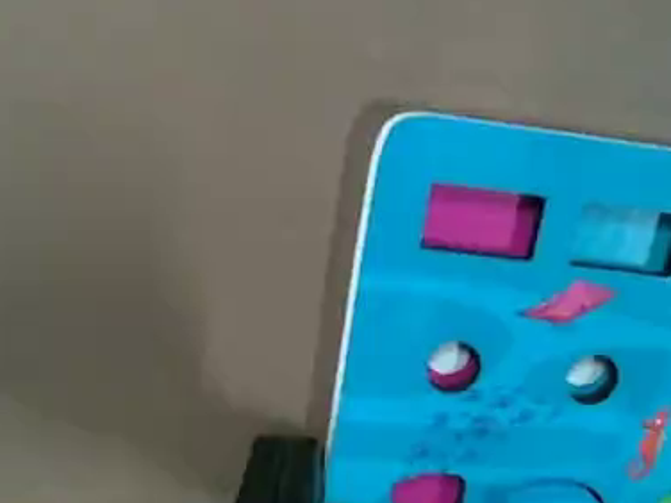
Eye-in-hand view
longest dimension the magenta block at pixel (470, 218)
roughly 0.9 inches
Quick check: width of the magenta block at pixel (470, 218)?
roughly 0.5 inches
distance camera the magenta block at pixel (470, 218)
roughly 5.7 inches
